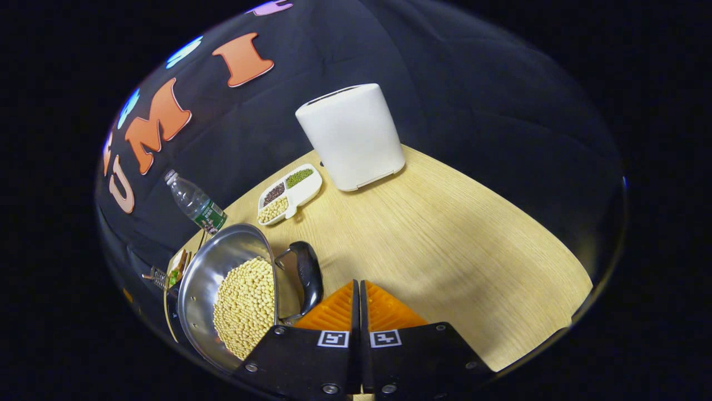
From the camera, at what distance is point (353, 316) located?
0.085 metres

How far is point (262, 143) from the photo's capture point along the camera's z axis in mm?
467

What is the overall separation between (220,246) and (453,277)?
317 mm

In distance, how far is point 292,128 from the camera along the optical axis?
479 millimetres

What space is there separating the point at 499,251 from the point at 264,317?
0.260 m

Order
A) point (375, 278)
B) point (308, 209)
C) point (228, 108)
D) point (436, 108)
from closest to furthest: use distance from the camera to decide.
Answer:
1. point (375, 278)
2. point (308, 209)
3. point (228, 108)
4. point (436, 108)

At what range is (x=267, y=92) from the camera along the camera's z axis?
0.373 meters

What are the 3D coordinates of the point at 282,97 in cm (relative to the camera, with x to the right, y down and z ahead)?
(-22.3, -36.5, 40.2)

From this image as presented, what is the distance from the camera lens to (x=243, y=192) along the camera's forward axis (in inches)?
21.01

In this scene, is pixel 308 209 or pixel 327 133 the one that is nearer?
pixel 327 133

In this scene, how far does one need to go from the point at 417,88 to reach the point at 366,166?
496mm

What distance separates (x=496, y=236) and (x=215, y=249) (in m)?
0.379

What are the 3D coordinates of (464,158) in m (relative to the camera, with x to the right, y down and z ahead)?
(0.392, -0.193, 0.545)

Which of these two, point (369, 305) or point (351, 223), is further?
point (351, 223)

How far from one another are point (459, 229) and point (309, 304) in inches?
6.03

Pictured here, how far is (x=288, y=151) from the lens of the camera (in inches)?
20.46

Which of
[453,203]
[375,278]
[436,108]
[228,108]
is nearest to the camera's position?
[375,278]

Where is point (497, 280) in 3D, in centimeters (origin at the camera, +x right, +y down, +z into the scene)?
(11.8, 7.3, 10.1)

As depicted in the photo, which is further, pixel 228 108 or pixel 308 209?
pixel 228 108

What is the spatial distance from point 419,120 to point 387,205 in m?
0.489

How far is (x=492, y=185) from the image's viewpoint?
52.2 cm

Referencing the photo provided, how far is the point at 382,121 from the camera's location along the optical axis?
0.603ft

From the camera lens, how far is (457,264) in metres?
0.130
